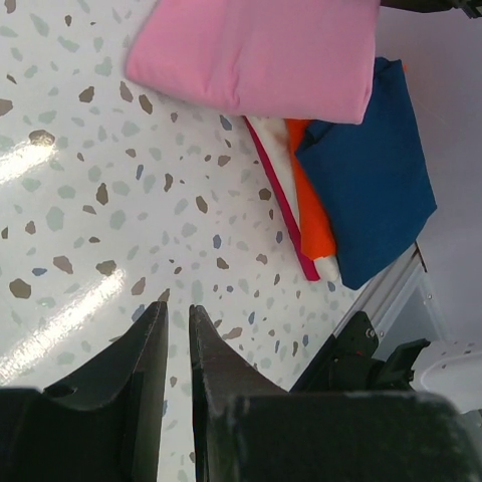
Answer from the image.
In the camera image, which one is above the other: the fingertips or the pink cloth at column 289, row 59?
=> the pink cloth at column 289, row 59
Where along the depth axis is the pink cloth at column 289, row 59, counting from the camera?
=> 13in
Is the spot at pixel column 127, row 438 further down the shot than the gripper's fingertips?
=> yes
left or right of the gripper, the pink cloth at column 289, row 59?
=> right
